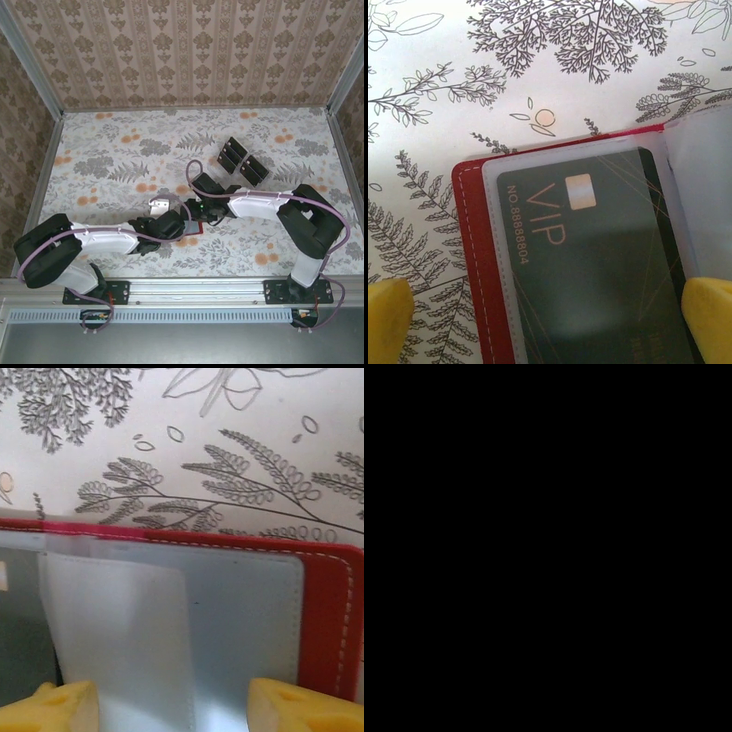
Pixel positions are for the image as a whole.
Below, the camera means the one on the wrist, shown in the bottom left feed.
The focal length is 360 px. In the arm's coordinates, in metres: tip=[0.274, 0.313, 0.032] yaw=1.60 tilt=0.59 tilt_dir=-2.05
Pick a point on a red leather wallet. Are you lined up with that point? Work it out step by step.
Red leather wallet: at (329, 605)
Spot straight below the gripper: (195, 674)
Error right in the image ~ 0.035 m
Error up in the image ~ 0.025 m
Image right, in the arm's axes = (cos(yaw), sin(yaw)) = (cos(1.60), sin(1.60)) = (-0.029, 1.000)
Image up, in the arm's axes = (-sin(yaw), cos(yaw)) = (-1.000, -0.029)
Move = error right * image right + error up * image up = 0.035 * (-0.029, 1.000) + 0.025 * (-1.000, -0.029) = (-0.026, 0.034) m
New position = tip + move = (0.274, 0.313) + (-0.026, 0.034) = (0.248, 0.347) m
Length of the move = sqrt((-0.026)**2 + 0.034**2) = 0.043 m
Lined up (within 0.02 m)? 0.043 >= 0.02, so no
